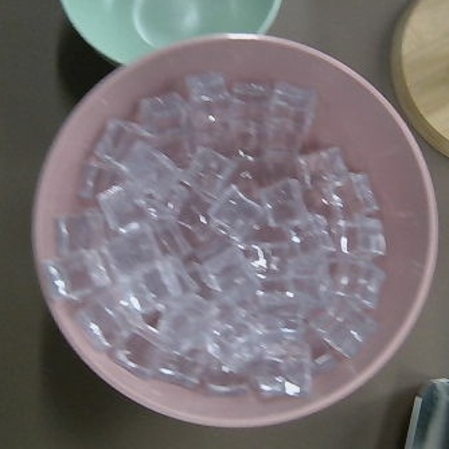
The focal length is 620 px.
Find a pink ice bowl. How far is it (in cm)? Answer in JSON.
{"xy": [230, 226], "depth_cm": 35.8}
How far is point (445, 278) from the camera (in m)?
0.419
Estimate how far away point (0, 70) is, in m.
0.415
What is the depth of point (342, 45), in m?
0.448
